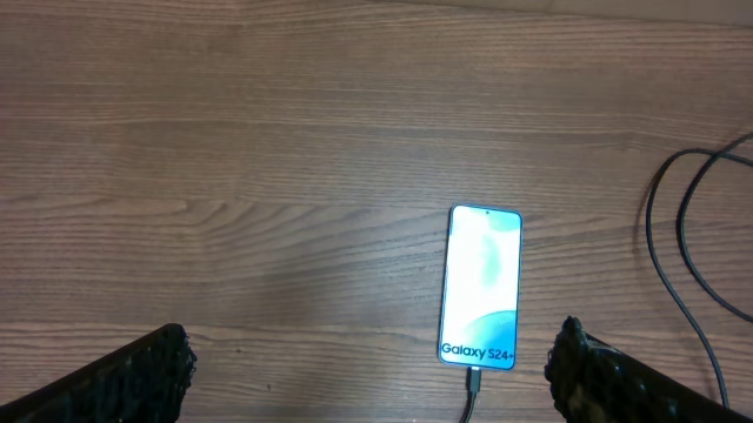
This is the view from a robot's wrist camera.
Input: how far to the phone @ [485, 240] from the fingertips
I need it in inches. Use a full sentence.
Output: The gap from the gripper tips to the phone @ [485, 240] is around 12.5 inches.
